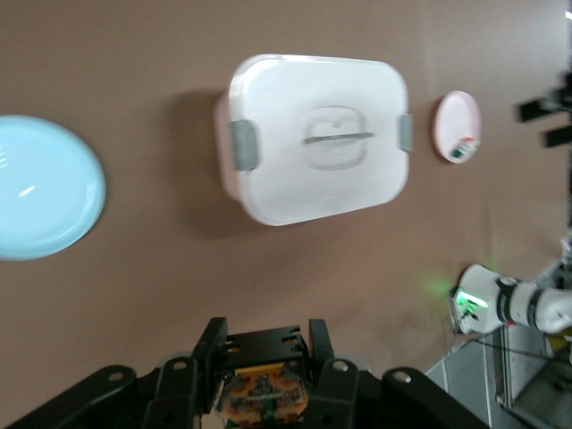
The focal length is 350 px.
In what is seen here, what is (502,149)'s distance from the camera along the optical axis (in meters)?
1.054

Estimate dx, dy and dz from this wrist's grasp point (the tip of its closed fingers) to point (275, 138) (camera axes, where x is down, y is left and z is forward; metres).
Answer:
(-0.174, 0.008, 0.318)

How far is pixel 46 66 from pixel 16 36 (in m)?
0.043

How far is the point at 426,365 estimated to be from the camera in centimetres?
100.0

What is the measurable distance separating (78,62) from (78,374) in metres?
0.464

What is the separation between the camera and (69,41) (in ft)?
1.547

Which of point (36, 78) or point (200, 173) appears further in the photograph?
point (200, 173)

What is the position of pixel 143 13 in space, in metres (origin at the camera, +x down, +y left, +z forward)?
(-0.306, 0.217, 0.513)

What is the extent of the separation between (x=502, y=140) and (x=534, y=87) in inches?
9.25

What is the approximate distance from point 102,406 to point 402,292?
34.89 inches

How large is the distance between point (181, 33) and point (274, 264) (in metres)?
0.433

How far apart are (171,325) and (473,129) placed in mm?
899

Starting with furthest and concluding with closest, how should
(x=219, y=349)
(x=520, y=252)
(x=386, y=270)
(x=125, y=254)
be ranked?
1. (x=520, y=252)
2. (x=386, y=270)
3. (x=125, y=254)
4. (x=219, y=349)

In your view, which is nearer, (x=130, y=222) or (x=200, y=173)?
(x=130, y=222)

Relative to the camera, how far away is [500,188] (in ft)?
3.523

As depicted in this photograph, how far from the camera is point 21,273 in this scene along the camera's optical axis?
47.8cm

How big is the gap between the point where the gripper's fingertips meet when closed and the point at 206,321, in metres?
0.502

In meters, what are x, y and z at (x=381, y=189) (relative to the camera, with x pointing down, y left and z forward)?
(-0.049, -0.160, 0.600)

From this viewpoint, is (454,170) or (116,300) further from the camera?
(454,170)

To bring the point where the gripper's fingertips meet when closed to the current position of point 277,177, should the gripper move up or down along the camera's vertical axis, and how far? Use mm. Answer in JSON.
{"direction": "up", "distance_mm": 120}

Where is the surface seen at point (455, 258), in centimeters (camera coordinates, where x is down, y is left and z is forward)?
(11.7, -48.4, 100.3)

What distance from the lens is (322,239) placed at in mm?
741

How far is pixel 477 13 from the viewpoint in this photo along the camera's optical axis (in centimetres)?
90.6

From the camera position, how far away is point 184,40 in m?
0.547

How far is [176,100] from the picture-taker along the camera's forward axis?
21.79 inches

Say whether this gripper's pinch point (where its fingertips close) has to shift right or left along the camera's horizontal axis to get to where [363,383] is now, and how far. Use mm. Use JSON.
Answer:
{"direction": "right", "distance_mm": 35}

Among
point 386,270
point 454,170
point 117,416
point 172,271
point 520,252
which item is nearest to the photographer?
point 117,416
